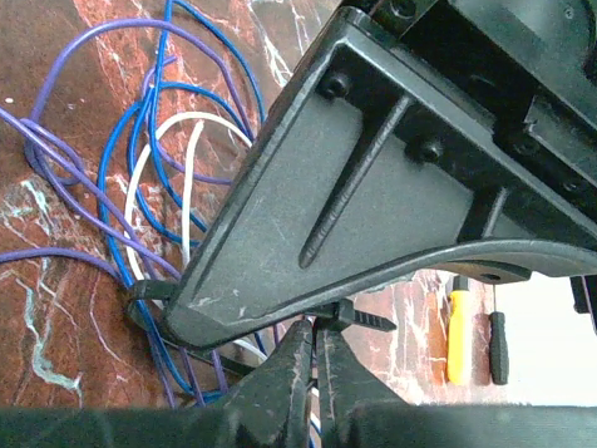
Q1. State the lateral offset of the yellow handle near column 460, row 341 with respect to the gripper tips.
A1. 11.2 cm right.

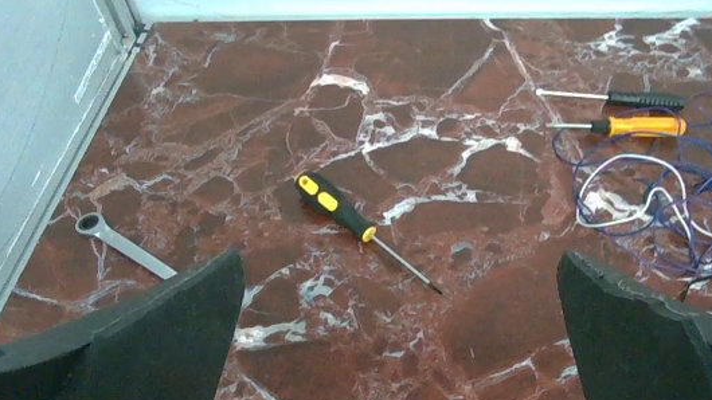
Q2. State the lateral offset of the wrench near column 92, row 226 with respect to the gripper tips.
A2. 24.9 cm left.

